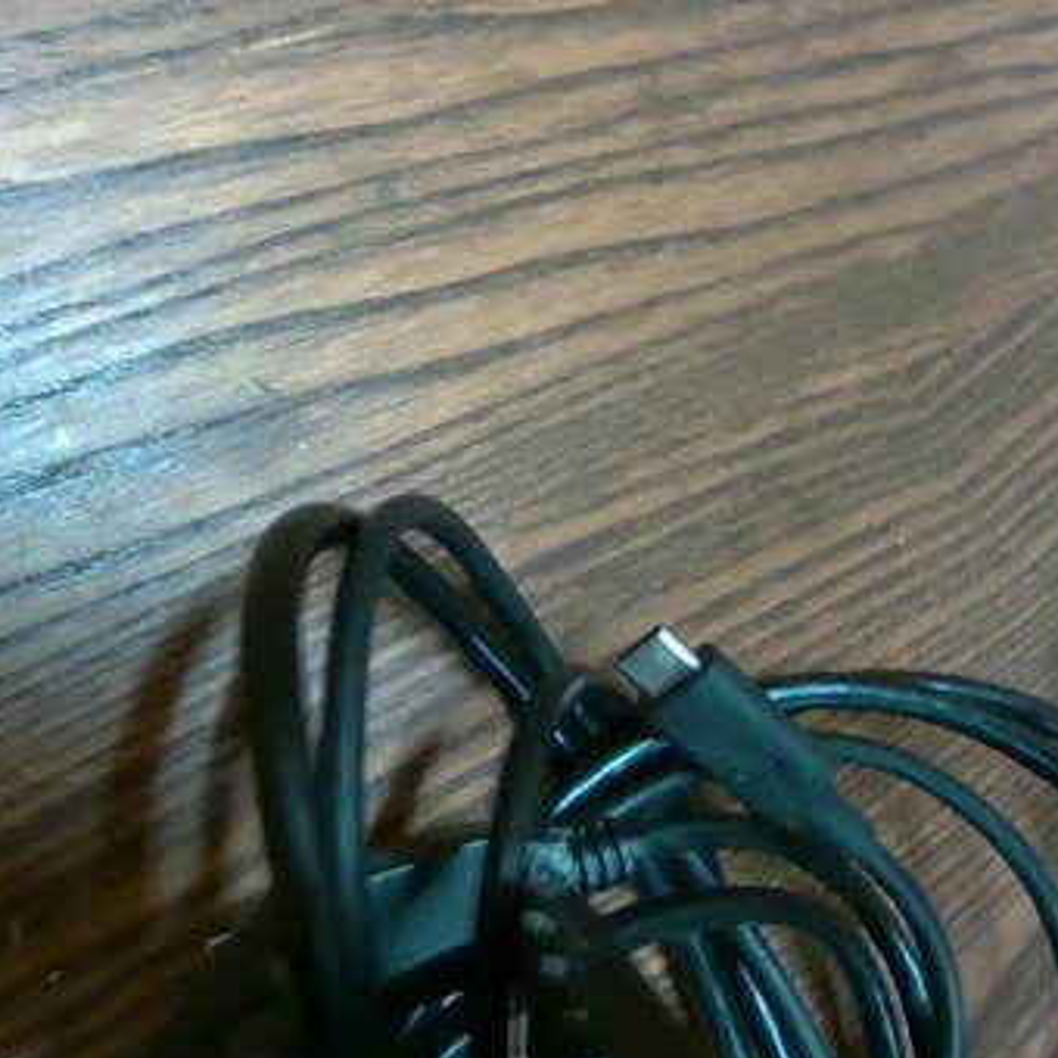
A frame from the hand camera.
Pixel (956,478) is 0.0 in above the table.
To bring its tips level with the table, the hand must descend 1.1 in.
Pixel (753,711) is 1.0 in above the table.
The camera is 4.7 in above the table.
